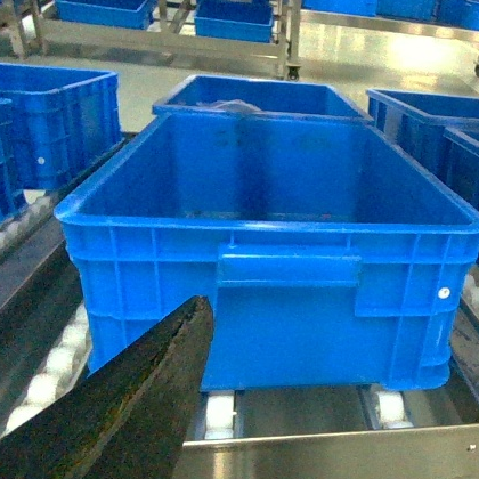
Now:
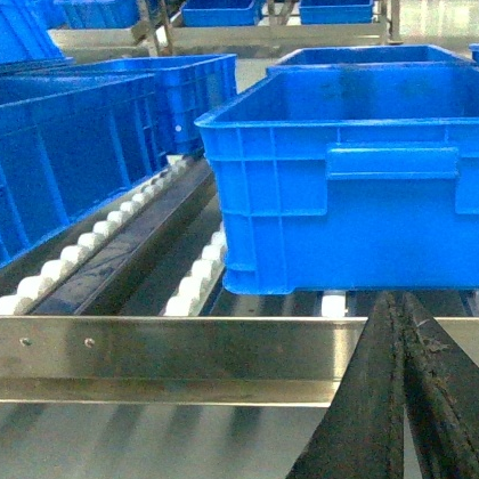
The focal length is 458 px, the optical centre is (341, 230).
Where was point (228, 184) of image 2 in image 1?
[97, 284]
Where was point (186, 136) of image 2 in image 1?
[52, 171]
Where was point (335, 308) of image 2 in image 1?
[222, 411]
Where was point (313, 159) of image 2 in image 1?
[201, 261]
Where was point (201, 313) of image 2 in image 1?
hidden
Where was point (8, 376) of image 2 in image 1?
out of view
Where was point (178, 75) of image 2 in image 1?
[44, 101]
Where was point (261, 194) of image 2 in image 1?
[138, 296]
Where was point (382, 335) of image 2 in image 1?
on the gripper
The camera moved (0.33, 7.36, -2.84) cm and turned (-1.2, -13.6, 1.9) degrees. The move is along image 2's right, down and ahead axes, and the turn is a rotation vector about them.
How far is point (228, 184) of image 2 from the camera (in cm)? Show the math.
Same point in image 1: (97, 284)
Lens distortion: small
Without the rotation = (97, 284) rotated by (1.2, 13.6, -1.9) degrees = (225, 276)
Parallax in y = 276 - 184 = 92 px
Pixels from centre = 276 - 230 = 46 px
Depth = (focal length * move down - pixels from centre * move ahead) / parallax = (458 * 7.36 - 46 * (-2.84)) / 92 = (3370.88 - (-130.64)) / 92 = 3501.52 / 92 = 38.1 cm
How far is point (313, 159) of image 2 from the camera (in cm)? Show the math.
Same point in image 1: (201, 261)
Lens distortion: small
Without the rotation = (201, 261) rotated by (1.2, 13.6, -1.9) degrees = (315, 253)
Parallax in y = 253 - 159 = 94 px
Pixels from centre = 253 - 230 = 23 px
Depth = (focal length * move down - pixels from centre * move ahead) / parallax = (458 * 7.36 - 23 * (-2.84)) / 94 = (3370.88 - (-65.32)) / 94 = 3436.2 / 94 = 36.6 cm
